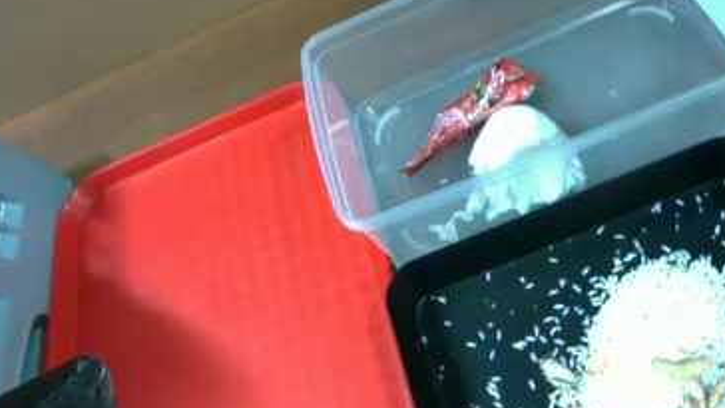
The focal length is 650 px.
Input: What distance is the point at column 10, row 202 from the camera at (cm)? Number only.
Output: 60.1
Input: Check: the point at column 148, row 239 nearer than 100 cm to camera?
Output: Yes.
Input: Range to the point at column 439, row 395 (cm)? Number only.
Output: 43.7
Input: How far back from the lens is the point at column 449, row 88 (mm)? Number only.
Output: 554
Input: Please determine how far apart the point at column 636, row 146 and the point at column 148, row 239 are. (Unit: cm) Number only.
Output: 42.4
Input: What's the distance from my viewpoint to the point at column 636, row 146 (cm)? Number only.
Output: 39.8
